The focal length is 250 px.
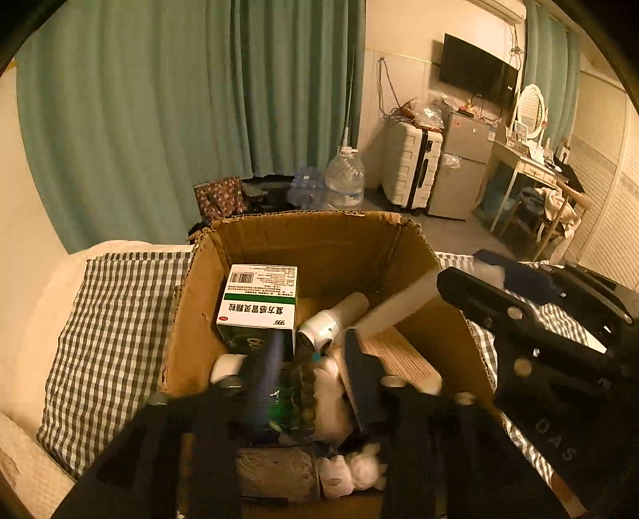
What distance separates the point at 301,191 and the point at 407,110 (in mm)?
900

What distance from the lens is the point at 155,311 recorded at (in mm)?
318

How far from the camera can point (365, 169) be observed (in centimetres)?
177.5

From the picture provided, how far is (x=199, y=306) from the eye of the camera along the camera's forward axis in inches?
7.87

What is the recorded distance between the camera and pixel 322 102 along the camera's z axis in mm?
1448

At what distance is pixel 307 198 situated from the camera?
145.1 cm

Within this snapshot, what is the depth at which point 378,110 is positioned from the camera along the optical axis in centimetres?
143.3

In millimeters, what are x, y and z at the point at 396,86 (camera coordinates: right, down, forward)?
(609, -1314, 1272)

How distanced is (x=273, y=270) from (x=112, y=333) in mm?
289

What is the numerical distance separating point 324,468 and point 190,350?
157 mm

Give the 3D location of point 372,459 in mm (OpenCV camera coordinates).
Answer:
(60, 176, 178)

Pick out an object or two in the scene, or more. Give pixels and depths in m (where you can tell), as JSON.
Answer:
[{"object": "dark bead string", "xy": [304, 383]}, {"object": "open cardboard box", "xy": [320, 248], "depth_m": 0.265}, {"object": "green-and-white carton", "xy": [260, 304], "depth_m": 0.229}]

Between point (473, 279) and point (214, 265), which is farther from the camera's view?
point (214, 265)

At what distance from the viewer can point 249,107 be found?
4.815 feet

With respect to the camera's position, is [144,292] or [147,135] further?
[147,135]

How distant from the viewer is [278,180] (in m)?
1.920

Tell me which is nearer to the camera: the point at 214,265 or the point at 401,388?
the point at 401,388

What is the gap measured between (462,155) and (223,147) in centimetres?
160.7
